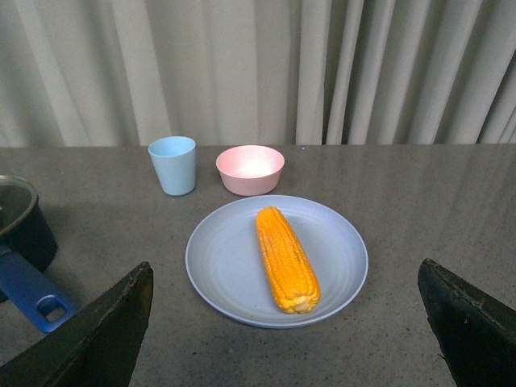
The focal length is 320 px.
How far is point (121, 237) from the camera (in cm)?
45.4
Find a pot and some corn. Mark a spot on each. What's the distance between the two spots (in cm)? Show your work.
Pot: at (27, 242), depth ≈ 36.6 cm
Corn: at (293, 280), depth ≈ 33.1 cm
Difference across the image ≈ 30.3 cm
Depth difference = 36.6 - 33.1 = 3.5 cm
Distance = √(difference across the image² + depth difference²) = √(30.3² + 3.5²) = 30.5 cm
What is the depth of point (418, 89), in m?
0.678
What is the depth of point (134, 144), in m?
0.734
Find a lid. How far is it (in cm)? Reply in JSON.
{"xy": [18, 195], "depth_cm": 43.0}
